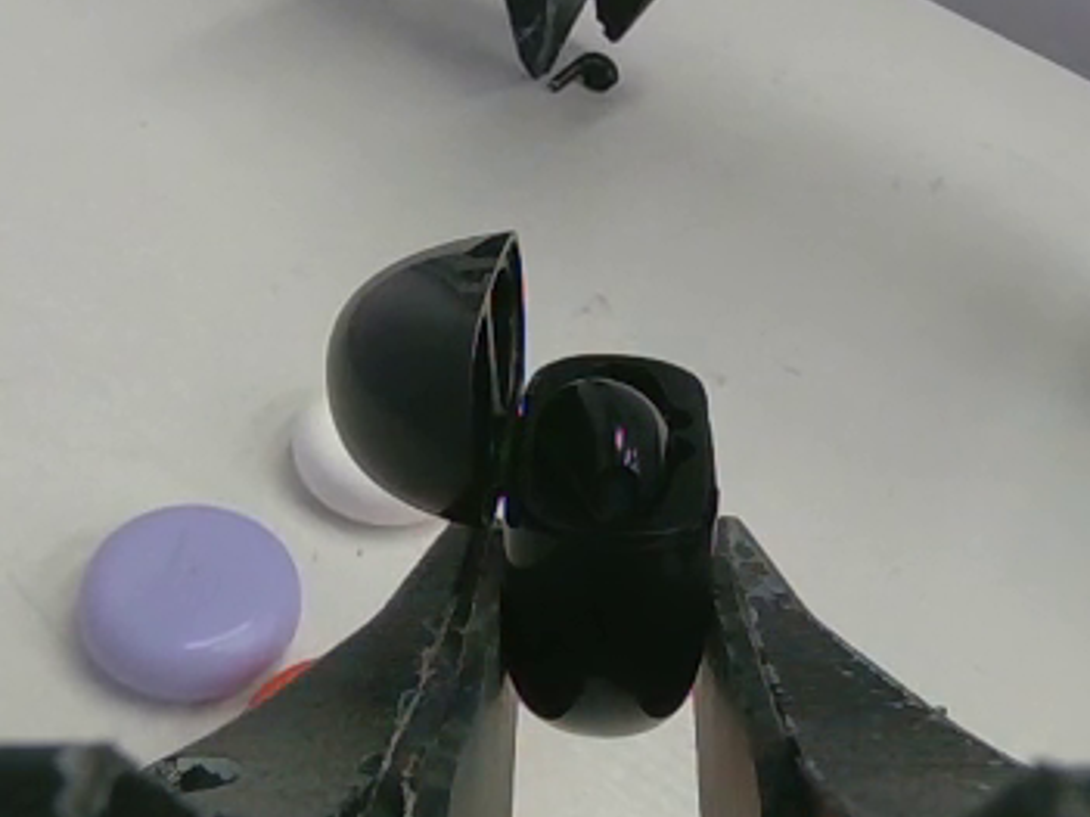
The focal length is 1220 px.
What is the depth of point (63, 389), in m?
0.331
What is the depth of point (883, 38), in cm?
64.2
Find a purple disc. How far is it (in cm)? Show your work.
Pixel: (190, 601)
Endpoints: (79, 604), (299, 604)
Apparent size = 299 - 79 = 220 px
Actual size ≈ 4.8 cm
Depth = focal length * actual size / apparent size = 1220 * 4.8 / 220 = 26.6 cm
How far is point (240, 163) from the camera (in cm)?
42.2
